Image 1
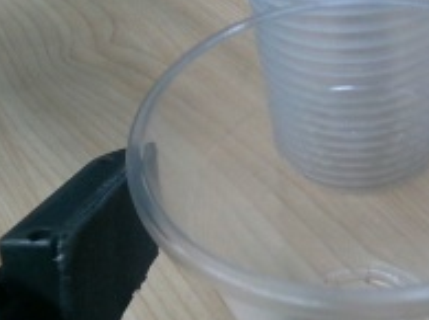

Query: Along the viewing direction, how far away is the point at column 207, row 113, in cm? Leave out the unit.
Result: 10.7
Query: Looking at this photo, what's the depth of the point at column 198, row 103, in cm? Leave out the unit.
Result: 10.3
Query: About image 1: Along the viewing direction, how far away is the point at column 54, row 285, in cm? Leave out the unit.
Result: 7.1
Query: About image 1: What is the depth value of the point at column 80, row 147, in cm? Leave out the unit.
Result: 23.2
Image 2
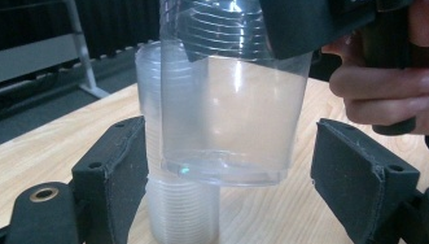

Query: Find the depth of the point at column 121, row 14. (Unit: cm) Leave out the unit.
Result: 238.0
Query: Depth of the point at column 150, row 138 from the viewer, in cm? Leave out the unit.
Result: 20.8
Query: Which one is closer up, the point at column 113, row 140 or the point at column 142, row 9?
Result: point at column 113, row 140
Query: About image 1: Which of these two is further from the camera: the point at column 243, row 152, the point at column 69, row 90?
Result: point at column 69, row 90
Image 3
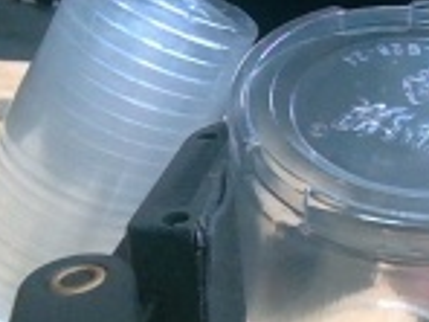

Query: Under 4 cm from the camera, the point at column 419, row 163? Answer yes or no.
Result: No
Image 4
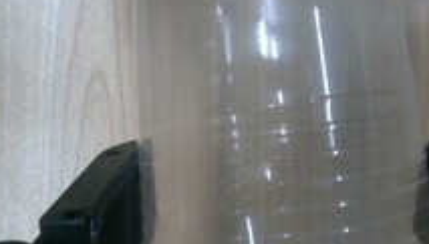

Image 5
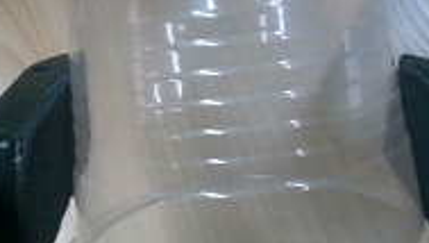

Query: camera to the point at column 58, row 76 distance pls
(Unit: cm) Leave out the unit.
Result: 7.3
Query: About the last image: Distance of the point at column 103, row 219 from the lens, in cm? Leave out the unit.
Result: 7.9
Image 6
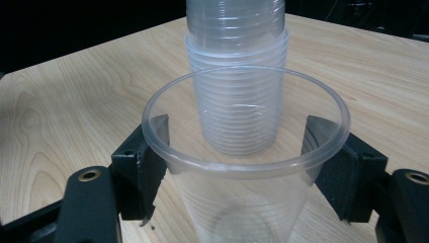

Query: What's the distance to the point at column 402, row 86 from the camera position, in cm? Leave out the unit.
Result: 23.8
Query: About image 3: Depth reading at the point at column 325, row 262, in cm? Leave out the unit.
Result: 8.0
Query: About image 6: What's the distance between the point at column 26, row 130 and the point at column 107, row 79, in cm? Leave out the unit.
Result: 11.3
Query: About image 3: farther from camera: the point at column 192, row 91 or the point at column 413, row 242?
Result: point at column 192, row 91
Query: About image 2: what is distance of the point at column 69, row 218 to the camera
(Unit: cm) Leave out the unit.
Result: 5.9
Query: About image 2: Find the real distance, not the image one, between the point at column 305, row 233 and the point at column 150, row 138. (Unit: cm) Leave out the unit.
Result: 18.8
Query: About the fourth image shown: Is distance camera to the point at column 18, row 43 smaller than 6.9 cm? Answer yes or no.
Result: No
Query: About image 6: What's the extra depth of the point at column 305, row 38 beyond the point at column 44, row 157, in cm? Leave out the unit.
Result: 14.8
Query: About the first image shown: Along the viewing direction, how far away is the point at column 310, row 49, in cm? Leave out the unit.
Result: 12.7
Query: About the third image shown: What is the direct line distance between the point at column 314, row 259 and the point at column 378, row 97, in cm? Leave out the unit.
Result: 2.7
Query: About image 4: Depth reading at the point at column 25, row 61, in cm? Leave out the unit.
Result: 16.0
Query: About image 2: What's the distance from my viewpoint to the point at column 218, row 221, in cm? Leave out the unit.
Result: 27.7
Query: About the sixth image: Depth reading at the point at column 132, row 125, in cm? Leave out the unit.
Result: 23.1
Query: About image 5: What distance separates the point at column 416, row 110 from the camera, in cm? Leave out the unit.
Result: 7.7
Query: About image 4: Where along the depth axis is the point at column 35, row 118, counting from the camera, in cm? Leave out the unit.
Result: 16.0
